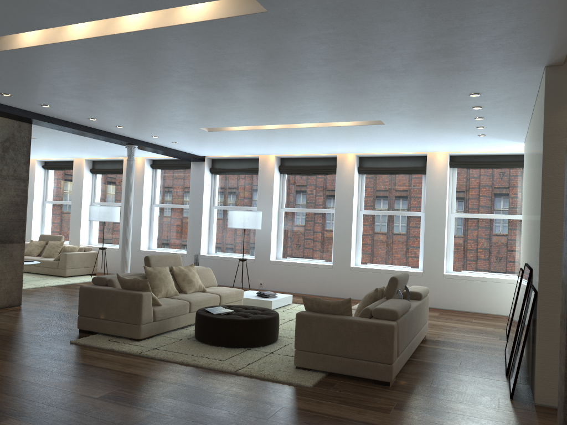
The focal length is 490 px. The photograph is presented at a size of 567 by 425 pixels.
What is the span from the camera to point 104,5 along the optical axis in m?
3.54

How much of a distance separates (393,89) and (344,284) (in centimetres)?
563

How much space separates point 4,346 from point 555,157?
5.89m

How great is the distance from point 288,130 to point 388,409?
4.95 m

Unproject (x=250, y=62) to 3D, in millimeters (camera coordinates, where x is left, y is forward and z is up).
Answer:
(312, 4653, 1419)

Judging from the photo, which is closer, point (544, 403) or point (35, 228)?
point (544, 403)

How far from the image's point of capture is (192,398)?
13.4ft

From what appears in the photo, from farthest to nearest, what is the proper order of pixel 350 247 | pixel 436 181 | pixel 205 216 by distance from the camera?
pixel 205 216 > pixel 350 247 > pixel 436 181

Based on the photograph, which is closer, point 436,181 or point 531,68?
point 531,68

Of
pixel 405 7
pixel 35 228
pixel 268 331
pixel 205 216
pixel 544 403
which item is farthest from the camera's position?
pixel 35 228

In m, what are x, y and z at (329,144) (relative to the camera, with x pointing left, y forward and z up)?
(-0.86, 9.08, 1.25)

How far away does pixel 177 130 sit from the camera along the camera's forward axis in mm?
8382

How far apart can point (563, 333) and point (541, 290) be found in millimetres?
1962

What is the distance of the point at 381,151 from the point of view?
965cm

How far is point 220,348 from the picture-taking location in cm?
564

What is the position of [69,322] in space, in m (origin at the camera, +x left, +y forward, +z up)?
(2.93, 6.72, -1.51)

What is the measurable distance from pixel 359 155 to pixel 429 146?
6.06ft

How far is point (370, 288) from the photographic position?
997 cm

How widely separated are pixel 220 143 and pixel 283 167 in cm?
207

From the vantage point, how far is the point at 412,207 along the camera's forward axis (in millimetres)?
10065

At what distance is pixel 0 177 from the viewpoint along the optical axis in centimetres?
739

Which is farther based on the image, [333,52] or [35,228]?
[35,228]

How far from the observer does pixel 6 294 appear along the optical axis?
7.54 metres
